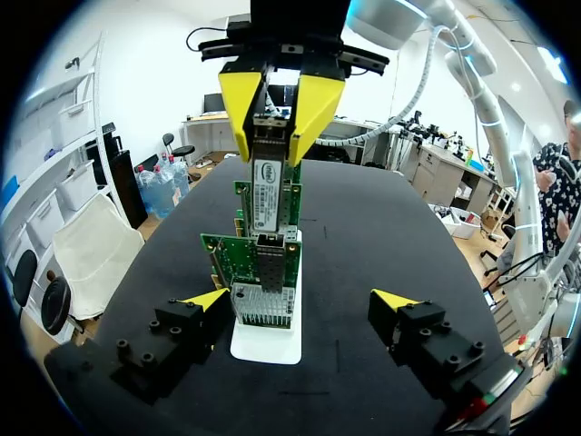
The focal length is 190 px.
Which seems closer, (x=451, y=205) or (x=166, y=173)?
(x=166, y=173)

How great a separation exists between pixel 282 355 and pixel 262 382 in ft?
0.135

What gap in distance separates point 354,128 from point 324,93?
2.875m

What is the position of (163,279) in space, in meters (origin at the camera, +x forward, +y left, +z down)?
(0.234, 0.211, 0.089)

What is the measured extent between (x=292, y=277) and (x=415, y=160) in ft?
7.556

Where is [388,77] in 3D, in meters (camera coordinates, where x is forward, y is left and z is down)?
(2.037, -1.358, -2.189)

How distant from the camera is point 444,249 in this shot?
34.1 cm

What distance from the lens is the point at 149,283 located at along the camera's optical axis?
0.722ft

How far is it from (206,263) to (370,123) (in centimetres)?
274.0

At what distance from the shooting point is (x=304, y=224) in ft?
1.225

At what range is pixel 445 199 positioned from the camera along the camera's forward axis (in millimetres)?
1643

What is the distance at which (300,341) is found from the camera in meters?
0.193

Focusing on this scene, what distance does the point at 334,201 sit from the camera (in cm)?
45.7

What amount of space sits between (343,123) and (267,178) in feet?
8.131

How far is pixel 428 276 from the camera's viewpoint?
281mm

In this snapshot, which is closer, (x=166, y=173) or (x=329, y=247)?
(x=329, y=247)

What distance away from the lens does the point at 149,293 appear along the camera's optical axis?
207 mm

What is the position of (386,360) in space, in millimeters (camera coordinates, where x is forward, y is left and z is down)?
(171, -107, 169)

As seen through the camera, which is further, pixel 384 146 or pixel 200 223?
pixel 384 146

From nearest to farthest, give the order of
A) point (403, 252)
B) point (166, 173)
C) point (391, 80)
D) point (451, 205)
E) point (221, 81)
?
1. point (221, 81)
2. point (403, 252)
3. point (166, 173)
4. point (451, 205)
5. point (391, 80)

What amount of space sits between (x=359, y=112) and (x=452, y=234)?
2122 millimetres

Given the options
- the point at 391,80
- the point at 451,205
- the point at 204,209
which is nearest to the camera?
the point at 204,209

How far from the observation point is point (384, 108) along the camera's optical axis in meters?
2.333
